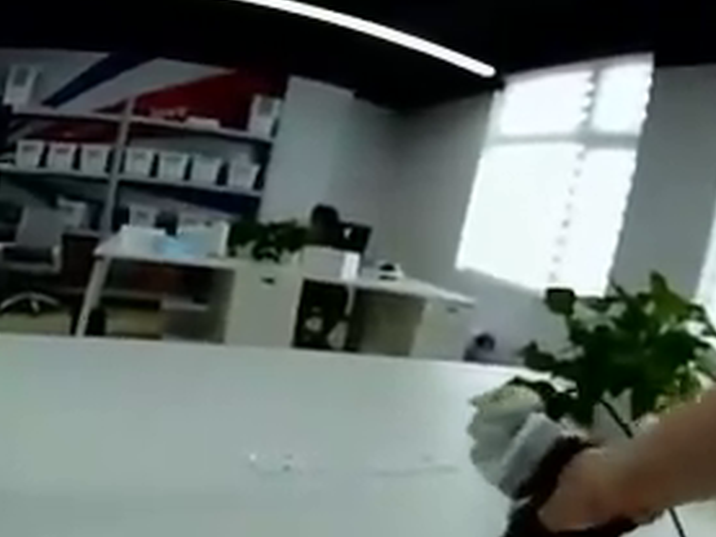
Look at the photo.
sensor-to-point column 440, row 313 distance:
11.6 ft
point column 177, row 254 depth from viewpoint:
10.7 ft
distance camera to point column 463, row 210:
15.9 ft
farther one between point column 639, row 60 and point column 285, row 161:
Point column 285, row 161
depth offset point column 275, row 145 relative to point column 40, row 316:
5.4 ft
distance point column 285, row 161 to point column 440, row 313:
10.2 ft
